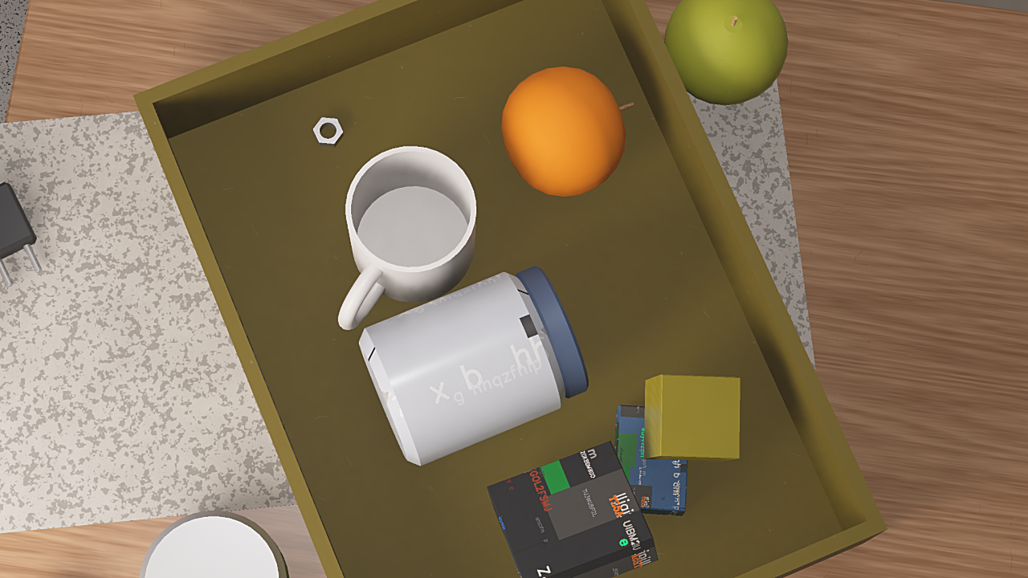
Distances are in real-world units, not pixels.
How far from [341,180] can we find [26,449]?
0.815 ft

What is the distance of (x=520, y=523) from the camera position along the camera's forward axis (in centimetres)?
122.5

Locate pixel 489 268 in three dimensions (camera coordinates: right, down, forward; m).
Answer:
(-0.015, -0.012, 1.317)

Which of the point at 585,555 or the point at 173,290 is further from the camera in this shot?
the point at 173,290

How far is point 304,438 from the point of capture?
4.234 ft

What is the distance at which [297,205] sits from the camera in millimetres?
1322

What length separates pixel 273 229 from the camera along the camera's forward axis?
1.32 metres

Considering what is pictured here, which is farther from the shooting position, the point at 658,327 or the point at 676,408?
the point at 658,327

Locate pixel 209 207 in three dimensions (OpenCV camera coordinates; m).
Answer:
(-0.186, -0.050, 1.321)

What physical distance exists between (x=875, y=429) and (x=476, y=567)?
25.4 centimetres

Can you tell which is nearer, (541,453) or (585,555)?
(585,555)

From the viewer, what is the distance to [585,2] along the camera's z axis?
4.451 feet

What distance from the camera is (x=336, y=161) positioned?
132.9 centimetres

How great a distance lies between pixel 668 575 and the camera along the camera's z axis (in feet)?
4.19

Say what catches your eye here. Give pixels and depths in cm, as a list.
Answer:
- nut [328, 124]: 132.9 cm
- mug [408, 229]: 131.7 cm

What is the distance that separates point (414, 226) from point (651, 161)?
152mm

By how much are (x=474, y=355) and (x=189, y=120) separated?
24.3cm

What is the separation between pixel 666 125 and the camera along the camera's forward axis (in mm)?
1318
